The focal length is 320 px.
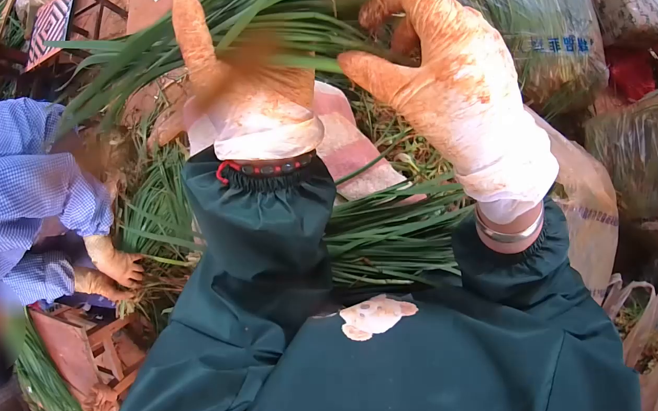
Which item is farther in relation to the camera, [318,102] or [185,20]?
[318,102]

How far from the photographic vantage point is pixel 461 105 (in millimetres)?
144

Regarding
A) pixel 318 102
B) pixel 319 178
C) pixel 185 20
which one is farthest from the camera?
pixel 318 102

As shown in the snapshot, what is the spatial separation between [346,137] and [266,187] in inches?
8.62

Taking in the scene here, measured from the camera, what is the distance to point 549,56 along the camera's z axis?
0.584m

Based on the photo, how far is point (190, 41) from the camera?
15.4cm

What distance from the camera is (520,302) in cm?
23.0

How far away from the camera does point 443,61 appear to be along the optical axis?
13.7 centimetres

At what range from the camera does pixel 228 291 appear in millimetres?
261

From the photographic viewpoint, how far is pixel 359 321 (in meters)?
0.256

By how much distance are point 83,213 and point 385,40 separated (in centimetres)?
65.5

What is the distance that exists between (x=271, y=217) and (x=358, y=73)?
0.102m

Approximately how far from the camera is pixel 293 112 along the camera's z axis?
196 millimetres

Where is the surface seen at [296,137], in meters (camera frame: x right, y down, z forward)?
(-0.020, -0.042, 0.195)

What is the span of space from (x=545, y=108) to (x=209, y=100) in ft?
2.758

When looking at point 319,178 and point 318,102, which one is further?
point 318,102

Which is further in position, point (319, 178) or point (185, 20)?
point (319, 178)

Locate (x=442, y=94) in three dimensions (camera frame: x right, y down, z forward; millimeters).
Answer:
(57, -54, 146)

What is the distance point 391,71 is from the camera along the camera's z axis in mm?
160

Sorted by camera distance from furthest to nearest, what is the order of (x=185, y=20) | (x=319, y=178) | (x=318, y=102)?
(x=318, y=102) > (x=319, y=178) > (x=185, y=20)

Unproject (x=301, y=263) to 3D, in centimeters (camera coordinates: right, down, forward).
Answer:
(-2.0, 4.4, 24.0)

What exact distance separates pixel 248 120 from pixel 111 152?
102.0cm

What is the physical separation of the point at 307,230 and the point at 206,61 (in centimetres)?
12.4
